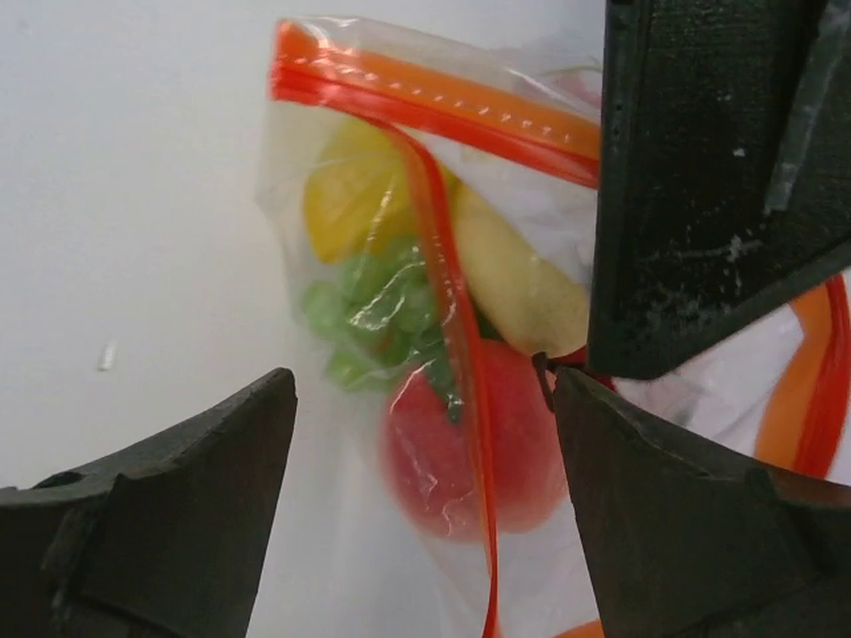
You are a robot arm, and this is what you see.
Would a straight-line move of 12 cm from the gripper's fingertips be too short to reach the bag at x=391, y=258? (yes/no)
No
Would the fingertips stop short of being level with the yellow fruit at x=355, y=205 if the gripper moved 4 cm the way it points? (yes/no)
Yes
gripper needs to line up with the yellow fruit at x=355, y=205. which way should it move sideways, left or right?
left
